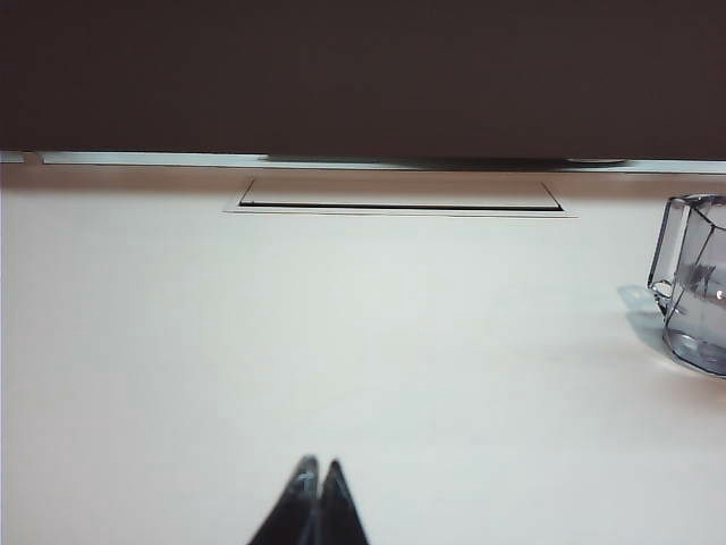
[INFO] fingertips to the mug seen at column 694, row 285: 33.1 cm
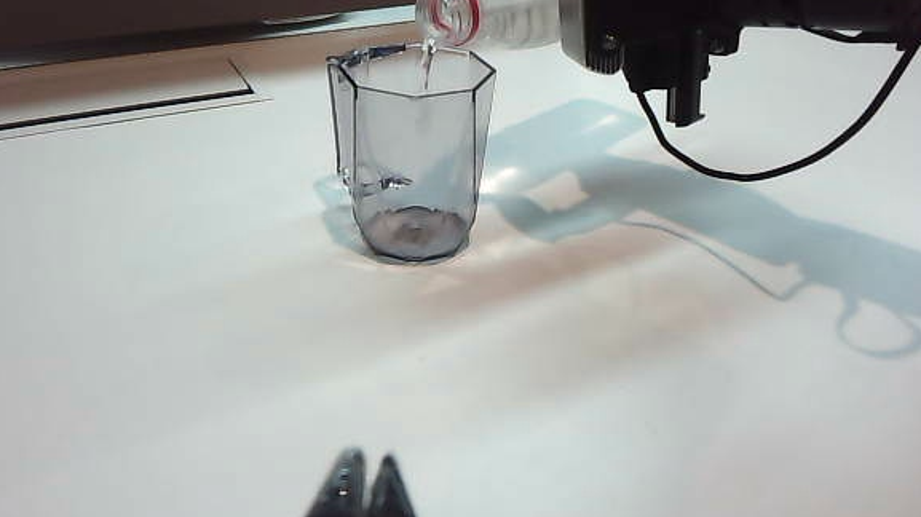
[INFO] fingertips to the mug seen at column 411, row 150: 27.8 cm
